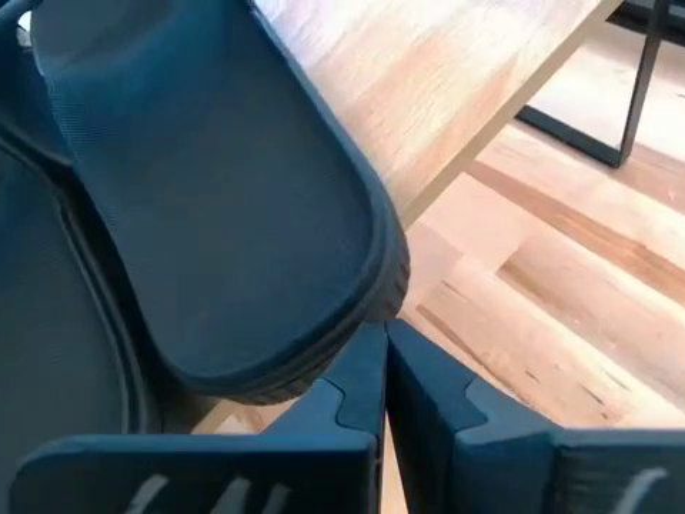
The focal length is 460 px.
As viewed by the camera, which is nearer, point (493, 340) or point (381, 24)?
point (381, 24)

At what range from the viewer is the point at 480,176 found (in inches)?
11.96

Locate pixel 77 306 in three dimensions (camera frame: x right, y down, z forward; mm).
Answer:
(-85, 16, 147)

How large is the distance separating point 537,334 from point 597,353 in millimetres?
30

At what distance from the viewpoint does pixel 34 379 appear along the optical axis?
0.14 metres

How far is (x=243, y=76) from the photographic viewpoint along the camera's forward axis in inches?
6.23

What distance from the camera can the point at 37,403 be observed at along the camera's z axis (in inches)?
5.58

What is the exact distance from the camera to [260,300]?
0.407 feet

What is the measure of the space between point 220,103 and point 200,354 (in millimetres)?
86

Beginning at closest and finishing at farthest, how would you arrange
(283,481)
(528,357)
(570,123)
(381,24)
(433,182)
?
(283,481) < (433,182) < (381,24) < (528,357) < (570,123)

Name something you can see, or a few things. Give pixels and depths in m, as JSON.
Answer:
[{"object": "black slide", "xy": [207, 200], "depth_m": 0.144}]

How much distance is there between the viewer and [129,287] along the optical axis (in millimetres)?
151

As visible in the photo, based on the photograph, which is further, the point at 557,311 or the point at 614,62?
the point at 614,62

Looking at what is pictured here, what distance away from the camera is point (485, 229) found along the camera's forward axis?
289mm

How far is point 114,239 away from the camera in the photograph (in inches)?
5.95

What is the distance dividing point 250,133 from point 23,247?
9.7 centimetres

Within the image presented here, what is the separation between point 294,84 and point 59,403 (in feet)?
0.40

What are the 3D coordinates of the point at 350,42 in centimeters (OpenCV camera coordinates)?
(0.3, -8.6, 18.4)
